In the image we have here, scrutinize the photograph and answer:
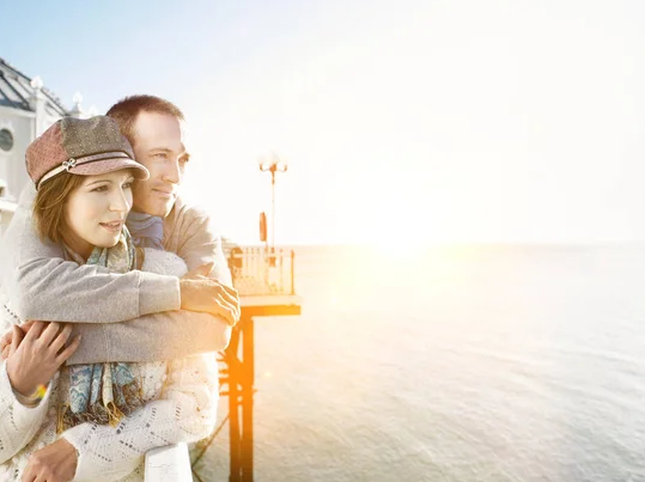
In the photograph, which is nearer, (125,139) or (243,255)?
(125,139)

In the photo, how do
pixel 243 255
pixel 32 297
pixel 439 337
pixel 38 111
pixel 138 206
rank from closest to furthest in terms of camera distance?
pixel 32 297 < pixel 138 206 < pixel 243 255 < pixel 38 111 < pixel 439 337

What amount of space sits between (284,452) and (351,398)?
10316mm

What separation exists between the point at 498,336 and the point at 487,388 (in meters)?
21.2

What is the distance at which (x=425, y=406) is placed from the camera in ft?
105

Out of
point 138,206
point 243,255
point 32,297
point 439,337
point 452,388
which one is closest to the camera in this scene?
point 32,297

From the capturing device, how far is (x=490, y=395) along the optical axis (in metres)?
34.4

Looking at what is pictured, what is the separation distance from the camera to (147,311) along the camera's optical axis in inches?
68.4

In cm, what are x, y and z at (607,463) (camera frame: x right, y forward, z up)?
(1310, 2339, -1025)

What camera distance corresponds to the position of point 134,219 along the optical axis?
6.82 ft

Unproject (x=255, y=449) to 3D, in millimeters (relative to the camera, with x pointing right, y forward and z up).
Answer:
(-3273, 24435, -10155)

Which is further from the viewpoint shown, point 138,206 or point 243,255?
point 243,255

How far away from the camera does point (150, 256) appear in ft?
6.68

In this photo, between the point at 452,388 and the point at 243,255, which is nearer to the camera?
the point at 243,255

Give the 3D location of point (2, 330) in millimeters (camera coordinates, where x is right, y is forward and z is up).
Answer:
(-1170, 1822, -329)

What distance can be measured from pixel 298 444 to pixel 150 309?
999 inches

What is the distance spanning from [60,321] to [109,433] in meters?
0.45

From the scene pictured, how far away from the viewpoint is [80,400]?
1.77 metres

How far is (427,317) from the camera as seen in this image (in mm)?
71295

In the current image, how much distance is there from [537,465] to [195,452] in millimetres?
15640

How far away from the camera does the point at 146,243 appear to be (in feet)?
6.89

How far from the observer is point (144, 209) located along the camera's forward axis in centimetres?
204

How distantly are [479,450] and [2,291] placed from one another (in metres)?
26.6
